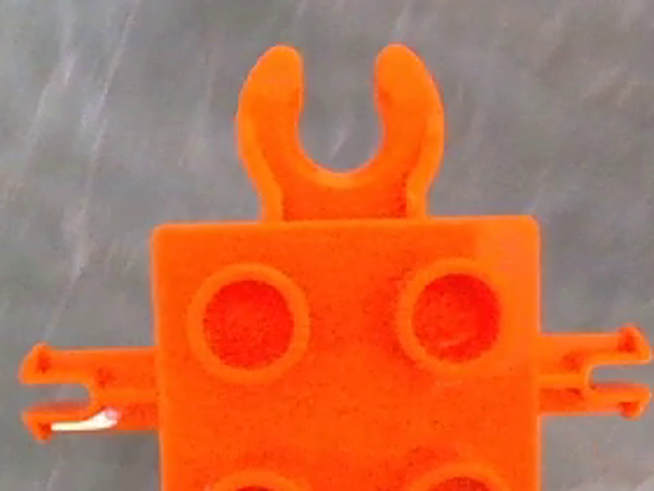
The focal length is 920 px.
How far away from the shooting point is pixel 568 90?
0.198 metres

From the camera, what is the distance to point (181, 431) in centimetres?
7.4

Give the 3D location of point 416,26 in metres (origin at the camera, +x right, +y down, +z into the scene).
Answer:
(0.019, -0.045, 0.195)

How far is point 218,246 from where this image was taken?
0.247 feet

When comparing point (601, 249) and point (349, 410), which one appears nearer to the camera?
point (349, 410)

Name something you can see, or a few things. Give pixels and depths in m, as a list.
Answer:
- orange clip brick [344,412]: 0.074 m

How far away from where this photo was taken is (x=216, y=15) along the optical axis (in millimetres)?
188

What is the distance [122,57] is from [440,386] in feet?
0.420

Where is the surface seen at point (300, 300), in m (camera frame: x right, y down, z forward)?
(-0.002, 0.004, 0.072)

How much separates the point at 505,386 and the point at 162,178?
0.117 m

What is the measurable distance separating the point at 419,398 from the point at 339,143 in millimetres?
117

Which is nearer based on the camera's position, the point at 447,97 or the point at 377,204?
the point at 377,204

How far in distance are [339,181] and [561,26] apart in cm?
13.4

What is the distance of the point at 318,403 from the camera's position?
2.93 inches

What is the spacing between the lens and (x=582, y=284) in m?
0.191

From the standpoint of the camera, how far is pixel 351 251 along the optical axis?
7.5cm

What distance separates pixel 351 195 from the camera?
8.2 centimetres

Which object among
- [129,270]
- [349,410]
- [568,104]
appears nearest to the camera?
[349,410]
